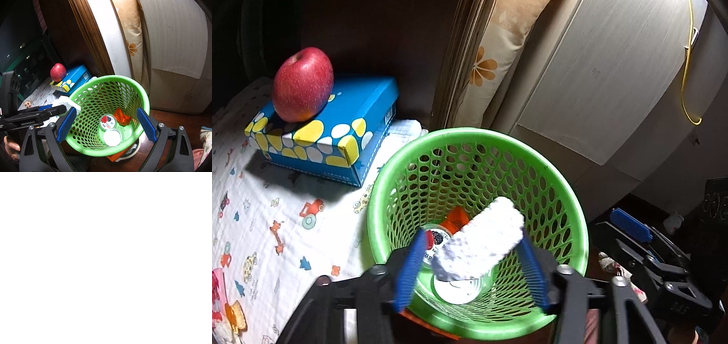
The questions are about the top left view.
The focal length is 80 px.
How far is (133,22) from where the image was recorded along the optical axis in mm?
362

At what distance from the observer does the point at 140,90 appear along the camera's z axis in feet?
0.689

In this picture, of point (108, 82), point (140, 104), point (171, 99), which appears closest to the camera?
point (140, 104)

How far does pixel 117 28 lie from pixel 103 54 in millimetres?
276

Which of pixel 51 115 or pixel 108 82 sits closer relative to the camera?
pixel 51 115

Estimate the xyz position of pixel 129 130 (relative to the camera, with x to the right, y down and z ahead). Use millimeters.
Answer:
(111, 220, 347)

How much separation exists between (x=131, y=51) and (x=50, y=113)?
57.2cm

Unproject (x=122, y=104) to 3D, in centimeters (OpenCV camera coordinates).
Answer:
(7.1, 8.9, 36.8)

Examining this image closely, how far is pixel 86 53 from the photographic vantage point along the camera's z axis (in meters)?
0.327

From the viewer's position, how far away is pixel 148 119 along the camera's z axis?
0.079 meters

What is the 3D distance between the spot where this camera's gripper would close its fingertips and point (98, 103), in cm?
24.8

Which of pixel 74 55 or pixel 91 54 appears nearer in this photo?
pixel 91 54

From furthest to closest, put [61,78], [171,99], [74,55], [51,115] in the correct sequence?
[171,99] > [74,55] > [61,78] > [51,115]

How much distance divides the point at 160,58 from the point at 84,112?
47.6cm

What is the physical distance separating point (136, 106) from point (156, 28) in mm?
372

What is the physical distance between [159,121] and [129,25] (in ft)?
2.778

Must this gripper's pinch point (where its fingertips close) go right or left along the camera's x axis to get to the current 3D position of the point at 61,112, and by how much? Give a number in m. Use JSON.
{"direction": "left", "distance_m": 0.092}

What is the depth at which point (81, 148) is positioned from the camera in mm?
138

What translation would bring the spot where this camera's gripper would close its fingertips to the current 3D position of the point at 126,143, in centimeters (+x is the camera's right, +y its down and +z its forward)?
(3.7, 7.4, -0.5)

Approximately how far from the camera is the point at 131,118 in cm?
35.1

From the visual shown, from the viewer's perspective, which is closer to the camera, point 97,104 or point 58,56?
point 97,104

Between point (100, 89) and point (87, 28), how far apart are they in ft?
0.836

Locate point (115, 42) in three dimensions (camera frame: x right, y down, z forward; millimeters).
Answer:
(53, -267, 459)

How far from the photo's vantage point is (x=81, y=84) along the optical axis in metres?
0.377

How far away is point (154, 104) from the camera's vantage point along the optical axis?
660 millimetres

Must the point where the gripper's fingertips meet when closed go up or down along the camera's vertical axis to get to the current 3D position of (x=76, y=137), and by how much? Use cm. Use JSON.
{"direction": "down", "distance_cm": 11.9}

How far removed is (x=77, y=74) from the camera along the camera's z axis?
1.147 feet
